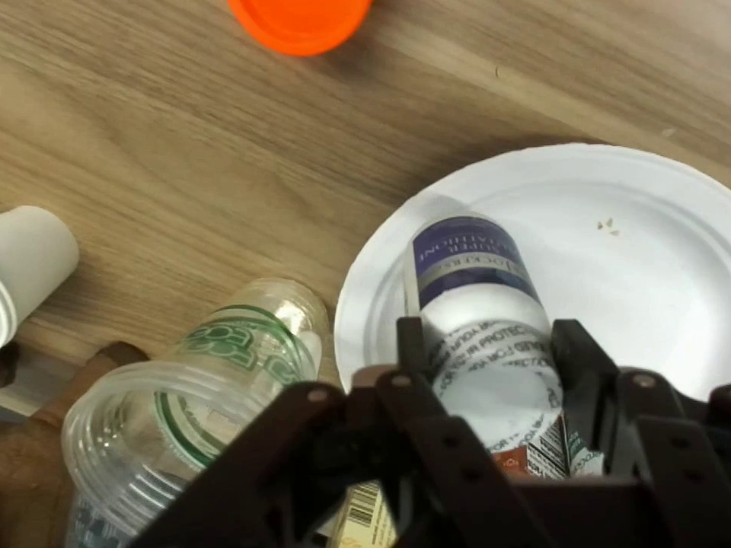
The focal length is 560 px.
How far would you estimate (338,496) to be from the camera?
11.9cm

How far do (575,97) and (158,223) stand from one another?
0.216 meters

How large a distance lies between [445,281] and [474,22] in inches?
4.56

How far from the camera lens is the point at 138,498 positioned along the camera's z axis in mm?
241

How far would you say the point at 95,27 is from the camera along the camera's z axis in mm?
259

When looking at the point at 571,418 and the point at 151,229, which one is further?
the point at 151,229

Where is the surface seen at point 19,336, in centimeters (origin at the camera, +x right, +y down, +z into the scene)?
(-22.0, 4.0, 36.5)

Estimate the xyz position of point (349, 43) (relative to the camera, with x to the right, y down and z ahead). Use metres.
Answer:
(-0.007, -0.098, 0.239)

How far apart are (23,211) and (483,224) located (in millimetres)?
247

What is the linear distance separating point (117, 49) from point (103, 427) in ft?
0.551

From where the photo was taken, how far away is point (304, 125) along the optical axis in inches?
10.26

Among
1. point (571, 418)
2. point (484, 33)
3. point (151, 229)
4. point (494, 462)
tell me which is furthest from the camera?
point (151, 229)

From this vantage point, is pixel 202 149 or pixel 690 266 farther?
pixel 202 149

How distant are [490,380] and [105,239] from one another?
245 millimetres

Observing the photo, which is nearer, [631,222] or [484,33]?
[484,33]

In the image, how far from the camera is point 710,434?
0.368 feet

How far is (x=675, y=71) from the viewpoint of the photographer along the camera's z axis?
0.714 ft

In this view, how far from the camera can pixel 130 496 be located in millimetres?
240

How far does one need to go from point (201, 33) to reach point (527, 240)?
0.175 meters

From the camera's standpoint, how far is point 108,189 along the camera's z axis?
0.980ft

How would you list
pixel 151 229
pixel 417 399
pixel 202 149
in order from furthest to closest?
pixel 151 229
pixel 202 149
pixel 417 399

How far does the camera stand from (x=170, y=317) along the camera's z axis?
13.07 inches

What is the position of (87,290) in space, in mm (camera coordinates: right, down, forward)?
(-163, 10, 335)
